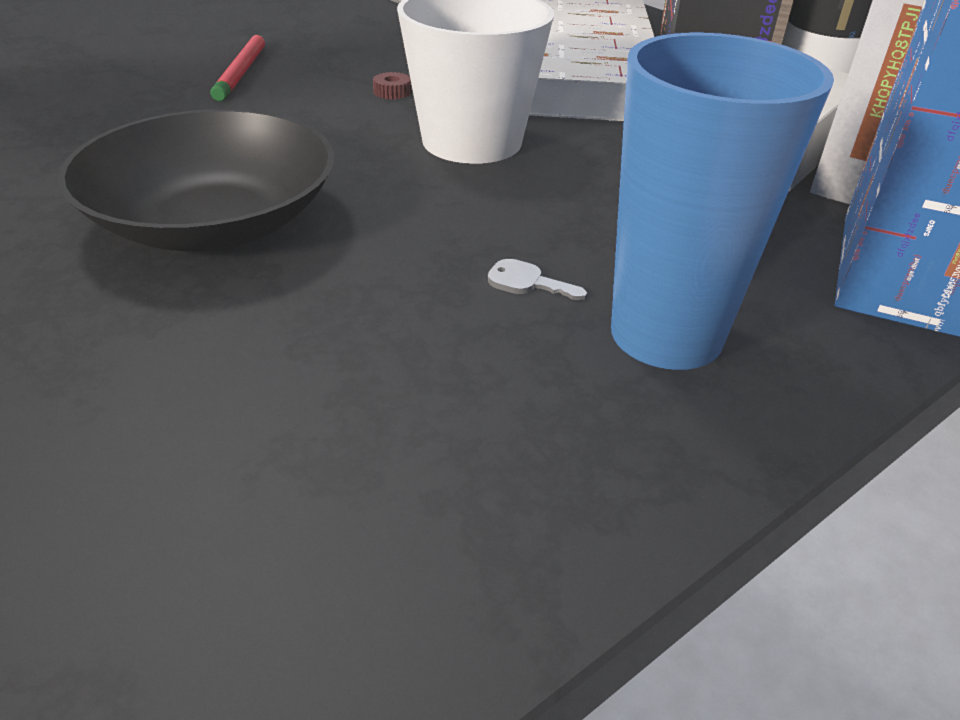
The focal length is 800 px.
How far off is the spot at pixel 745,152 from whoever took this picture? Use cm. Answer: Approximately 25.0 centimeters.
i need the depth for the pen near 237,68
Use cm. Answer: Maybe 53.2 centimeters.
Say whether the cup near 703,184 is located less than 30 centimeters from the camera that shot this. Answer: yes
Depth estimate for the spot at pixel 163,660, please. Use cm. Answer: Looks like 21.5 centimeters.
